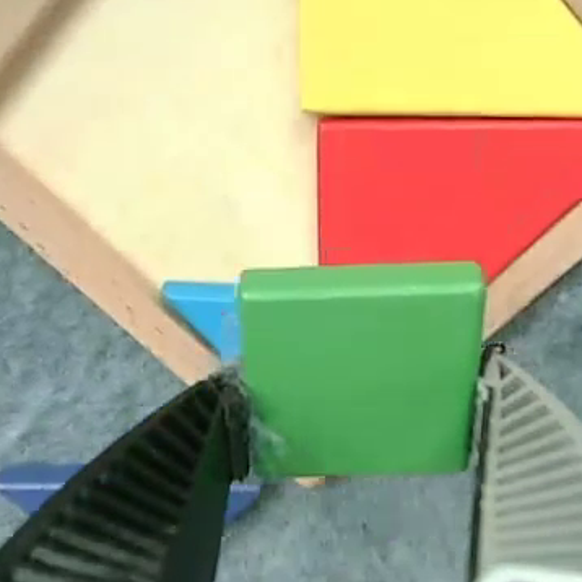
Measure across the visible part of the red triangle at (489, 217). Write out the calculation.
Physical span: about 3.4 cm
Opposite edges: (489, 120), (490, 282)
Span in pixels = sqrt((490 - 489)^2 + (282 - 120)^2) = 162 px
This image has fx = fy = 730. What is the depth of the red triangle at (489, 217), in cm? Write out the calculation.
Distance = focal length * physical span / span in pixels = 730 * 3.4 / 162 = 15.3 cm
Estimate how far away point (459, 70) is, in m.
0.14
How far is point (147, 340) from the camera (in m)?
0.17
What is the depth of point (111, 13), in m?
0.15
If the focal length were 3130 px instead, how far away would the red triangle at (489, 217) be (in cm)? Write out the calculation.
Distance = focal length * physical span / span in pixels = 3130 * 3.4 / 162 = 65.7 cm
